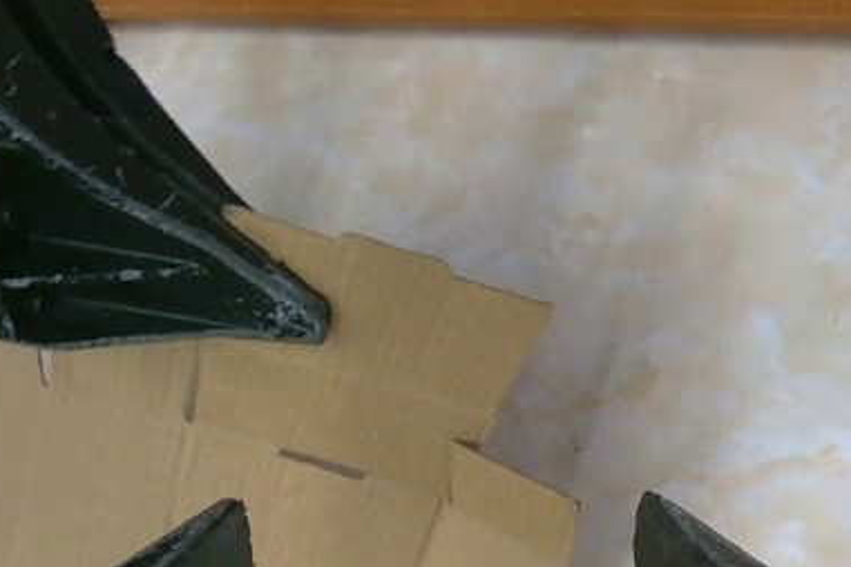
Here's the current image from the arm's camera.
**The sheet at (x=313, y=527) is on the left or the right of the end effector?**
left

